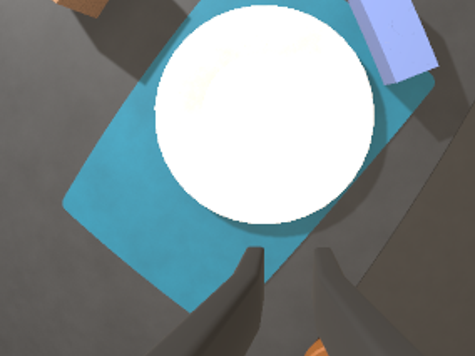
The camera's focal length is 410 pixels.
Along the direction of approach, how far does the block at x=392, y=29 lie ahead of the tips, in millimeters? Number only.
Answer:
224
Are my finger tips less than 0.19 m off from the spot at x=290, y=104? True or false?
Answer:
False
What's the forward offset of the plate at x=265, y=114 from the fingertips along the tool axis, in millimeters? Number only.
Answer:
281
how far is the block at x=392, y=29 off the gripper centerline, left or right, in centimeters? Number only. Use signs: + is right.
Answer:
9.6
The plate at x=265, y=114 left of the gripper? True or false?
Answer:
True
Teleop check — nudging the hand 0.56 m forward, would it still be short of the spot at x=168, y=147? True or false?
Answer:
False
